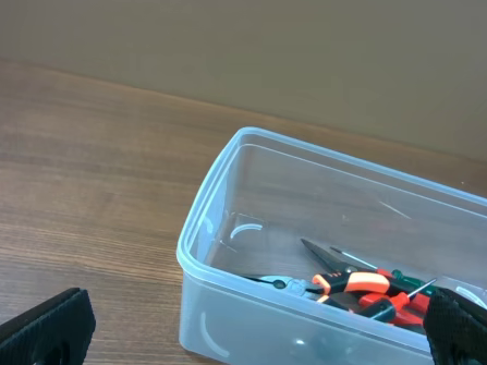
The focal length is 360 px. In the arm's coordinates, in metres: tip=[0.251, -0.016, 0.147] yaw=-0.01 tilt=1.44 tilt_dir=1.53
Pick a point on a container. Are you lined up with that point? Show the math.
Container: pixel (287, 191)
Where the gripper would land, going straight down: below the image
Offset right in the image ≈ 0.058 m
Offset up in the image ≈ 0.240 m
Image right, in the arm's axes = (cos(yaw), sin(yaw)) = (cos(-0.01), sin(-0.01)) = (1.000, -0.010)
Image up, in the arm's axes = (-sin(yaw), cos(yaw)) = (0.010, 1.000)
Move = offset right × image right + offset up × image up = 0.058 × (1.000, -0.010) + 0.240 × (0.010, 1.000) = (0.060, 0.239) m
Goal = tip + move = (0.251, -0.016) + (0.060, 0.239) = (0.311, 0.223) m
Distance to move = √(0.060² + 0.239²) = 0.246 m
Lined up (within 0.02 m)? 0.246 ≥ 0.02, so no
